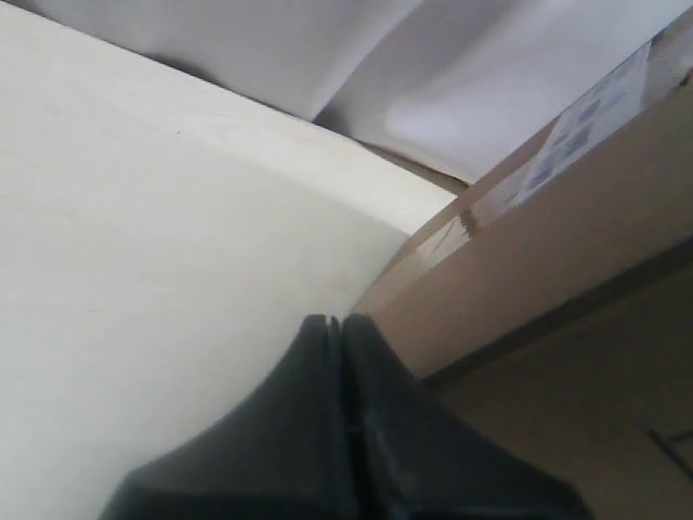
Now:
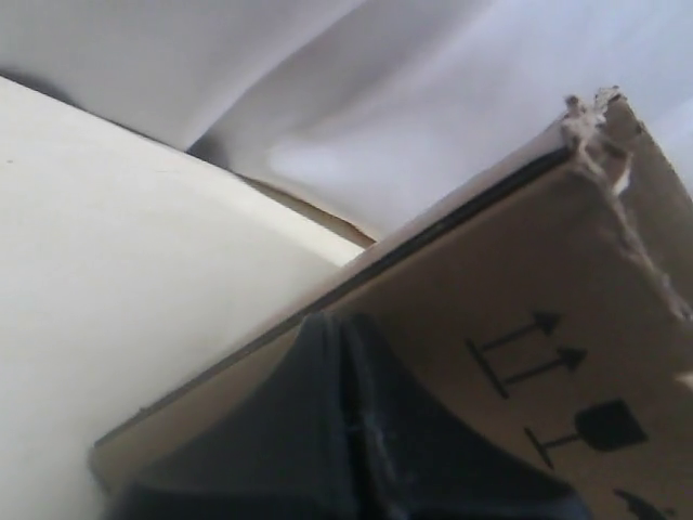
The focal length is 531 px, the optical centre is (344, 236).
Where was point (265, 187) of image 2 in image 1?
[382, 152]
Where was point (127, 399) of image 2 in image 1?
[285, 323]
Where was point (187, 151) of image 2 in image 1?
[313, 121]
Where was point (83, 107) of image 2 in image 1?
[228, 87]
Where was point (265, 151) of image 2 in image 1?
[382, 115]
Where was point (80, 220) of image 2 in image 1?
[235, 181]
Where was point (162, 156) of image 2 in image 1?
[293, 127]
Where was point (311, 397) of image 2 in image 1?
on the gripper
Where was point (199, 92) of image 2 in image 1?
[324, 64]
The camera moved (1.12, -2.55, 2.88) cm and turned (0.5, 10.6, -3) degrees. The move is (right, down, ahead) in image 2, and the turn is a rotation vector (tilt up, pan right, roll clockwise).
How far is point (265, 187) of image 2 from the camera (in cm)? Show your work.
In image 1: (382, 152)
Lens distortion: small
With the camera's turn undone = (382, 152) rotated by (-0.5, -10.6, 3) degrees = (288, 156)
Parallax in y = 156 − 187 = -31 px
Pixels from centre = 156 − 236 = -80 px
Depth = (focal length × move down − pixels from centre × move ahead) / parallax = (531 × (-2.55) − (-80) × 2.88) / (-31) = (-1354.05 − (-230.4)) / (-31) = -1123.65 / (-31) = 36.2 cm
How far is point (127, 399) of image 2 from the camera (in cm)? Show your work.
In image 1: (285, 323)
Lens distortion: small
With the camera's turn undone = (285, 323) rotated by (-0.5, -10.6, 3) degrees = (177, 325)
Parallax in y = 325 − 399 = -74 px
Pixels from centre = 325 − 236 = 89 px
Depth = (focal length × move down − pixels from centre × move ahead) / parallax = (531 × (-2.55) − 89 × 2.88) / (-74) = (-1354.05 − 256.32) / (-74) = -1610.37 / (-74) = 21.8 cm
